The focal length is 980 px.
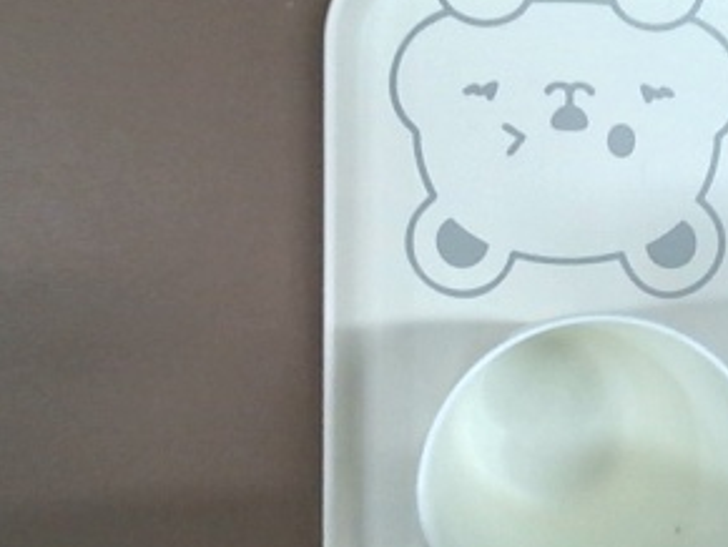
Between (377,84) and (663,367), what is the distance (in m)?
0.117

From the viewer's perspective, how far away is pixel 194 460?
29.2 centimetres

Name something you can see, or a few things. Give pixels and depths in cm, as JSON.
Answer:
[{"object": "cup", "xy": [598, 493], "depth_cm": 28.2}]

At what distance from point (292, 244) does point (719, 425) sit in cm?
13.3

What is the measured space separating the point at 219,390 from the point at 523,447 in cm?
9.0

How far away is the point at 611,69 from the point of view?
0.277 m

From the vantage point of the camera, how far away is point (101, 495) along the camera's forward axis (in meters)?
0.294

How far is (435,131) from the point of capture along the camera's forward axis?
0.920 feet

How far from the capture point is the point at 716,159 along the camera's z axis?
0.277 m

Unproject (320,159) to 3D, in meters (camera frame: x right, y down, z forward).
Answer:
(-0.012, -0.033, 0.286)

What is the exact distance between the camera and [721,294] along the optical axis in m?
0.279

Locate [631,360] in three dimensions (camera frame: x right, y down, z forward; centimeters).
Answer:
(7.9, 2.6, 28.0)

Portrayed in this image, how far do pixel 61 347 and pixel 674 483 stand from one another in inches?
7.14

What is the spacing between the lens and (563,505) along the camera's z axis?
0.924ft

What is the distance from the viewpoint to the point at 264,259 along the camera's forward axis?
28.8cm
